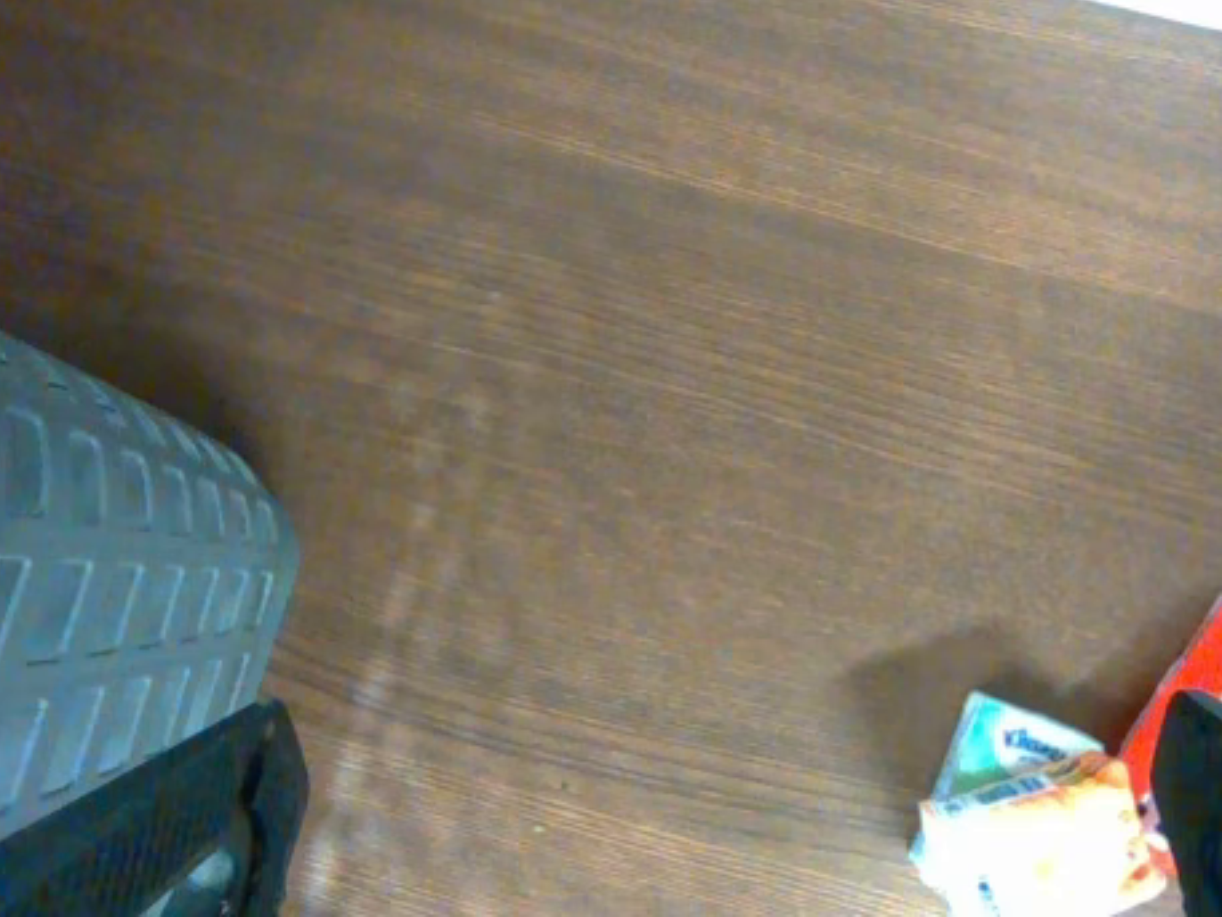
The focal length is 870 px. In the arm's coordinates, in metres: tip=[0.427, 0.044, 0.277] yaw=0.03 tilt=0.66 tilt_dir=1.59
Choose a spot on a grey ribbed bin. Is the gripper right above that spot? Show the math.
Grey ribbed bin: at (86, 546)
Where the gripper would land: (727, 649)
Gap right in the image ≈ -0.168 m
Gap up in the image ≈ 0.029 m
Image right, in the arm's axes = (cos(yaw), sin(yaw)) = (cos(0.03), sin(0.03)) = (1.000, 0.030)
Image up, in the arm's axes = (-sin(yaw), cos(yaw)) = (-0.030, 1.000)
Move = gap right × image right + gap up × image up = -0.168 × (1.000, 0.030) + 0.029 × (-0.030, 1.000) = (-0.169, 0.024) m
Target = tip + move = (0.427, 0.044) + (-0.169, 0.024) = (0.258, 0.068) m
Length of the move = √((-0.169)² + 0.024²) = 0.171 m
Lined up (within 0.02 m)? 0.171 ≥ 0.02, so no
